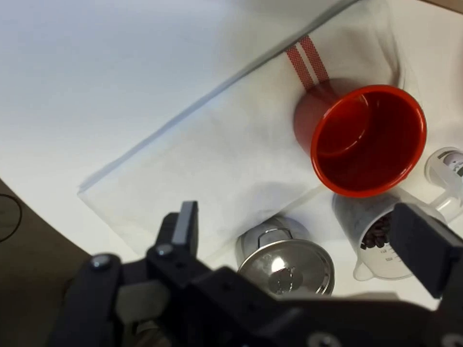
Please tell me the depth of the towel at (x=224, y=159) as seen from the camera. 0.362 m.
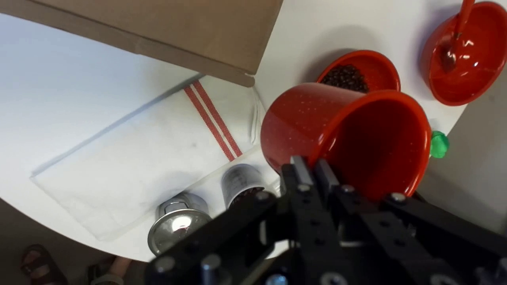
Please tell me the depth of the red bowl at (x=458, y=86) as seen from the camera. 0.525 m.
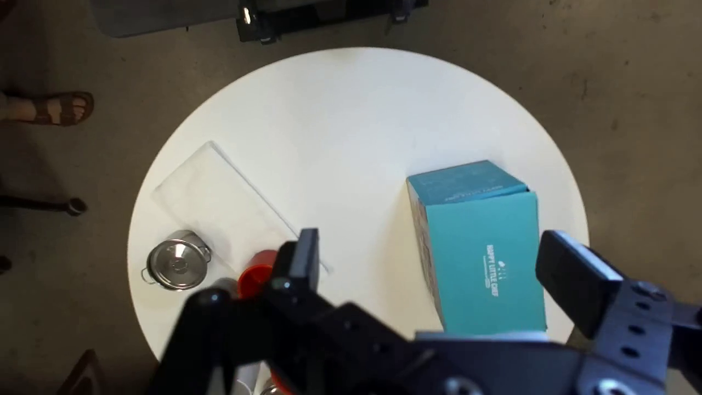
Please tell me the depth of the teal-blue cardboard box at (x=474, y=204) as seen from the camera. 0.579 m.
